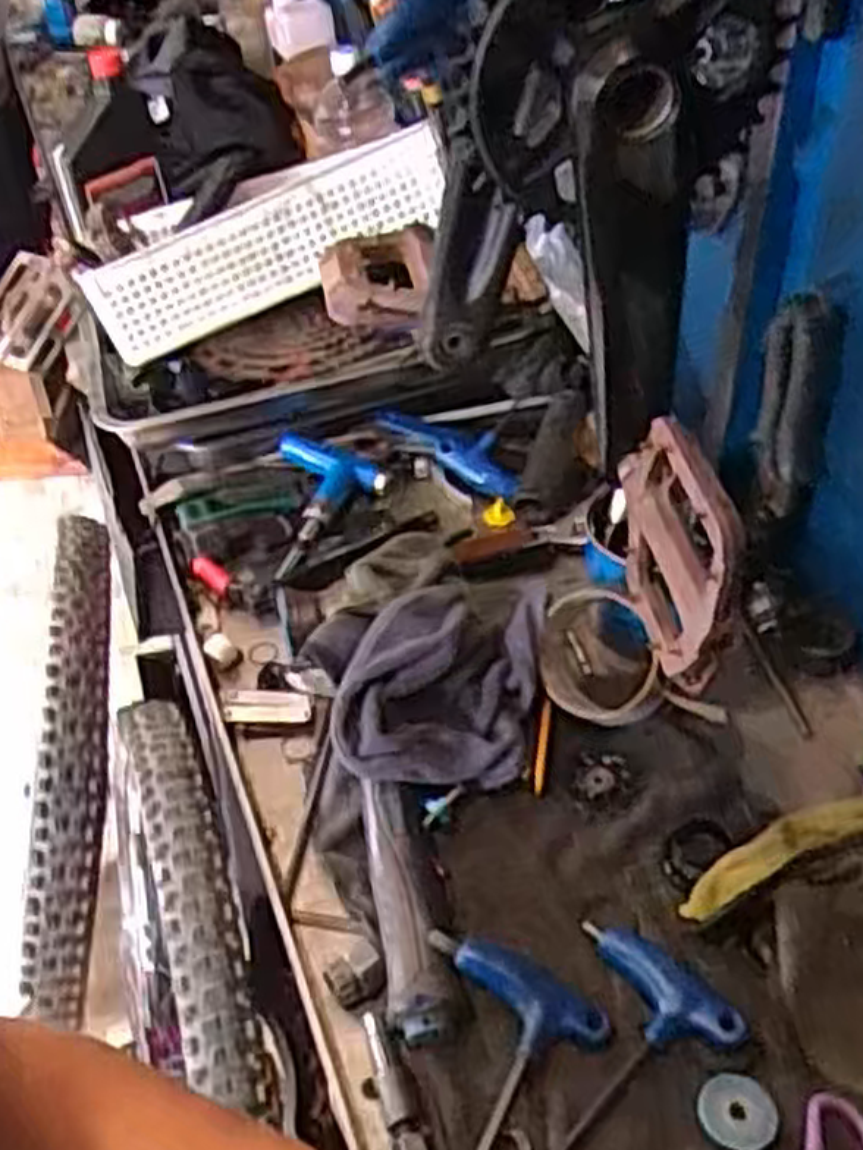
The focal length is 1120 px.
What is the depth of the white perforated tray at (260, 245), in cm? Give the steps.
Endpoints: (102, 328), (438, 161)
Actual span ≈ 30.6 cm
Span in pixels = √((438 − 102)² + (328 − 161)²) = 375 px
Distance from the camera = focal length × actual span / span in pixels = 1120 × 30.6 / 375 = 91.4 cm
